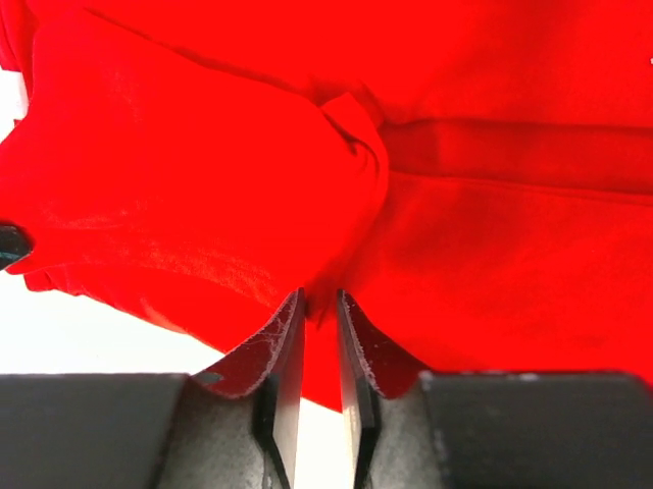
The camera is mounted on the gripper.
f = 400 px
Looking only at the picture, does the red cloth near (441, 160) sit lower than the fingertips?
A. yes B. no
B
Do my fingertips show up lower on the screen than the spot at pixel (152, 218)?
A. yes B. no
A
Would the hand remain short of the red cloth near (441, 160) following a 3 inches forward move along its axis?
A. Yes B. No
B
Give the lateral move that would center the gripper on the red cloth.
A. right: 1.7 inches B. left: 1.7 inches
A
